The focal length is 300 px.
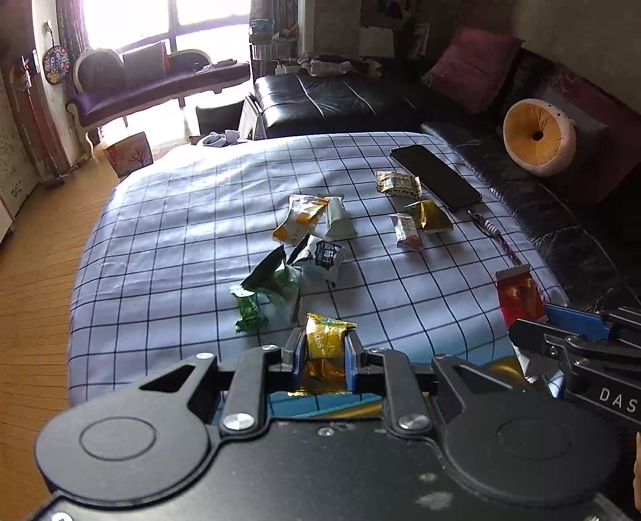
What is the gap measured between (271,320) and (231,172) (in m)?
0.27

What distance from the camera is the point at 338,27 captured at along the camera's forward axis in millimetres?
1662

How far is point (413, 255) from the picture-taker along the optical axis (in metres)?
0.36

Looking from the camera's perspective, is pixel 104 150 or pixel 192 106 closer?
pixel 104 150

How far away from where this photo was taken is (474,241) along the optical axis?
1.240ft

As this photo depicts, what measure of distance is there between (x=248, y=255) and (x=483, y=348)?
11.31 inches

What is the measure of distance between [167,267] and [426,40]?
2.48 m

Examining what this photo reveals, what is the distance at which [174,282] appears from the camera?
31.2 centimetres

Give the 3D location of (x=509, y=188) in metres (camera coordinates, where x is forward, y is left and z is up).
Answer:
(0.885, -0.631, 0.259)

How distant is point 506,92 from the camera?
1332 mm

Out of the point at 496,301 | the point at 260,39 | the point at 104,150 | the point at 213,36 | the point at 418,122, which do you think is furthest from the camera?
the point at 213,36

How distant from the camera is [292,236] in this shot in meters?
0.36

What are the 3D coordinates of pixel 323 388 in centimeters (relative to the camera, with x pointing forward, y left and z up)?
(12.5, 0.2, -5.5)

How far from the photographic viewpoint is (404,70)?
1.78 meters

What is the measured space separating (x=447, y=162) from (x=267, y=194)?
1.075ft

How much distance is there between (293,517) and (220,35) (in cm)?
314.3

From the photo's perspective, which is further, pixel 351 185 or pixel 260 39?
pixel 260 39

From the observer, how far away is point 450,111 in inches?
53.45

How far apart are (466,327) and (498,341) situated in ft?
0.15

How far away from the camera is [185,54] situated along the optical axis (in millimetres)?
1986

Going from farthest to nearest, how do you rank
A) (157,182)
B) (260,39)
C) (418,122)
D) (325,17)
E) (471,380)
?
1. (260,39)
2. (325,17)
3. (418,122)
4. (157,182)
5. (471,380)

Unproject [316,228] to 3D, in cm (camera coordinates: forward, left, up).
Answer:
(37.7, 1.5, 4.4)

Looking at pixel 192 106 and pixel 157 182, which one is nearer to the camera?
pixel 157 182
